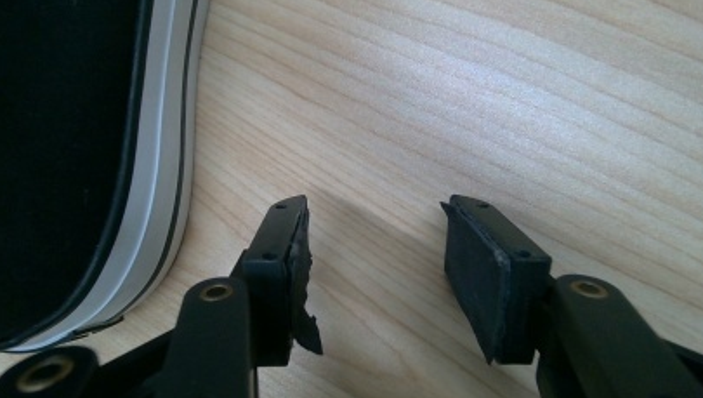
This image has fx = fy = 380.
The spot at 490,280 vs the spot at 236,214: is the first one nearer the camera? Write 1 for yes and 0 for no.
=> 1
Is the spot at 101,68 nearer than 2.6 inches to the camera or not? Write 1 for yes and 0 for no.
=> 0
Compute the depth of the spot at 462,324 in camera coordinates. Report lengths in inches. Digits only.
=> 4.3
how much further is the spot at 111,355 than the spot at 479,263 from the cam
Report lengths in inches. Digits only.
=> 1.6
